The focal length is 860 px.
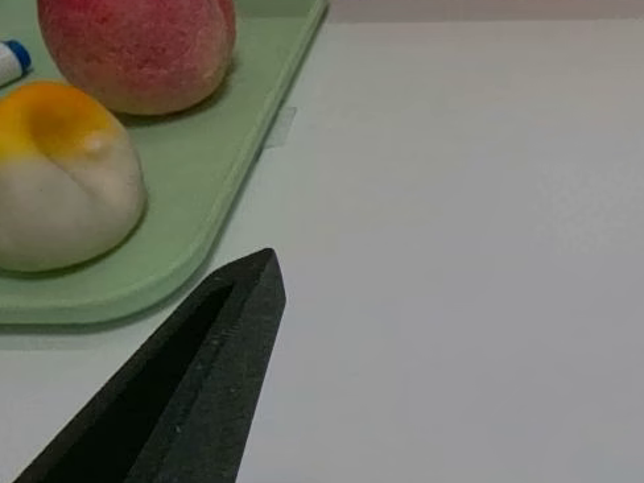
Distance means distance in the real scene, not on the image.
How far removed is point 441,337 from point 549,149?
0.109 metres

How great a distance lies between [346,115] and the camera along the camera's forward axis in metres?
0.369

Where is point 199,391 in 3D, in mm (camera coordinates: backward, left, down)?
(-94, 12, 16)

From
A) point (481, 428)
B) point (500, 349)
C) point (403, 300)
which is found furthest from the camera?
point (403, 300)

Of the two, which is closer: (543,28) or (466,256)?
(466,256)

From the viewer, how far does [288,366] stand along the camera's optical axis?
0.845 ft

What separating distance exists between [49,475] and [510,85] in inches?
12.51

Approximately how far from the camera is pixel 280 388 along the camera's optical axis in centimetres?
25.1

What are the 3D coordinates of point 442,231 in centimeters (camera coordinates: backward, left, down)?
(-29.6, -4.2, -0.4)

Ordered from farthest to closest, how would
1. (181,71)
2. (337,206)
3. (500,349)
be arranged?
(181,71) → (337,206) → (500,349)

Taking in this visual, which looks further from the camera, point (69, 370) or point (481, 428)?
point (69, 370)

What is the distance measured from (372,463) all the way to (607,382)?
69mm

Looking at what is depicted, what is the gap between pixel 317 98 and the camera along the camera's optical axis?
0.384m

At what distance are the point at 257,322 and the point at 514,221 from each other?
7.74 inches

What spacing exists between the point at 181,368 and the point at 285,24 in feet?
1.192

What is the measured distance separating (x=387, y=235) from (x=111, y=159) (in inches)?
3.69

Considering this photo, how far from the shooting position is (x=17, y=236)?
0.289 meters

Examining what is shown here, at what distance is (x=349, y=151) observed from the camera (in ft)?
1.135

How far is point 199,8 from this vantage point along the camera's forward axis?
35.6 centimetres

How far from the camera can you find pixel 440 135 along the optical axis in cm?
34.7

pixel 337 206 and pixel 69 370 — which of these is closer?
pixel 69 370

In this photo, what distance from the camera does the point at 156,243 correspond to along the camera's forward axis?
315 mm

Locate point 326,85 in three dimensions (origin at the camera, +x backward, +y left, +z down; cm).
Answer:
(-39.2, -0.4, -6.8)
